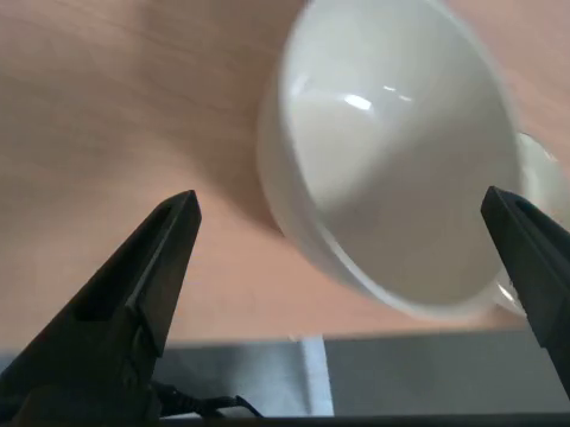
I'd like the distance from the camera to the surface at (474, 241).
18.1 cm.

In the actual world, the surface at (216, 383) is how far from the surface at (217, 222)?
86.3 cm.

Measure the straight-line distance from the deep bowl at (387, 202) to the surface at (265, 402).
91.9 cm.

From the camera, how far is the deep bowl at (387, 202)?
21.4 cm.

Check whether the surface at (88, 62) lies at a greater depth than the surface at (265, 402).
No.

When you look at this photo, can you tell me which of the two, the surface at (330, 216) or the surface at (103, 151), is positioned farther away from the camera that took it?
The surface at (330, 216).

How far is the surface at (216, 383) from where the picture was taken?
92.9 cm.

